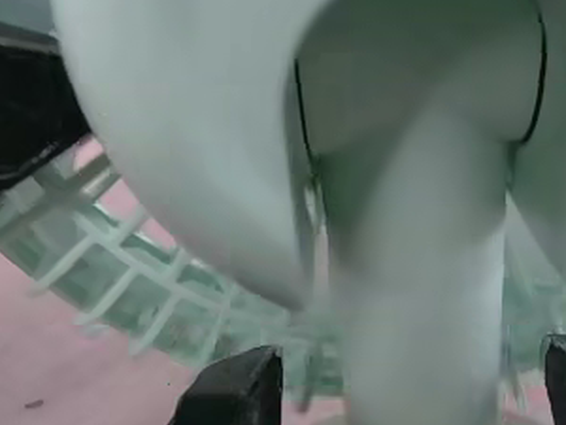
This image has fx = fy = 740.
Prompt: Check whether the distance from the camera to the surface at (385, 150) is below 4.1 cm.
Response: No.

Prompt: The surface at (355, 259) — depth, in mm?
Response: 81 mm.

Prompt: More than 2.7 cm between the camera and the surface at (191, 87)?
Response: Yes.

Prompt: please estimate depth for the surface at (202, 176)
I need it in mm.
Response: 62 mm.

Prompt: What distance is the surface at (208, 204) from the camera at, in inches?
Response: 2.5 in.

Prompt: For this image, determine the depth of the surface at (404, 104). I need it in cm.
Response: 6.3 cm.

